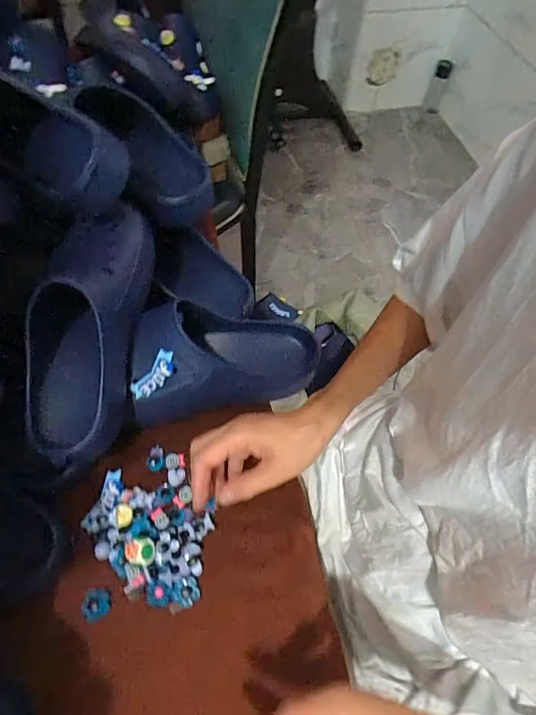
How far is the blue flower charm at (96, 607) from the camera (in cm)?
40.2
